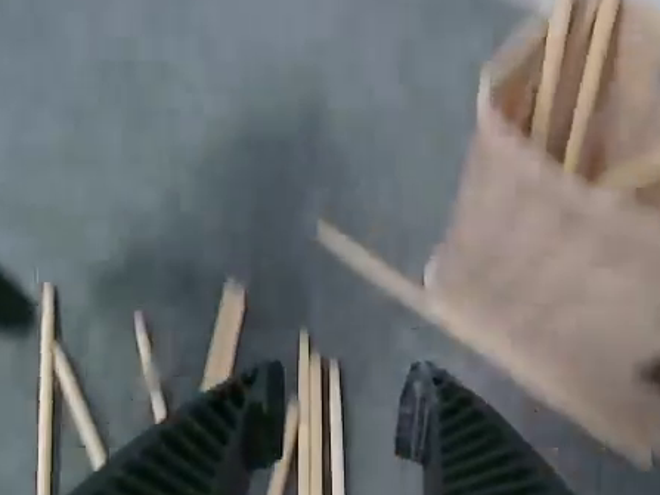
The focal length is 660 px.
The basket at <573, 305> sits 23.8 centimeters from the camera.
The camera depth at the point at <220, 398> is 11.5 centimeters.
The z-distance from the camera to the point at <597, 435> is 30.4 centimeters.
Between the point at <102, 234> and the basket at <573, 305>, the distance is 23.9 centimeters.
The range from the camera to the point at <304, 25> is 41.3 centimeters.
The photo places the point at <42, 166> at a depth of 37.4 centimeters.
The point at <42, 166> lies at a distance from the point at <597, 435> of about 31.9 centimeters.
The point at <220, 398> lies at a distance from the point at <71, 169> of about 29.4 centimeters.
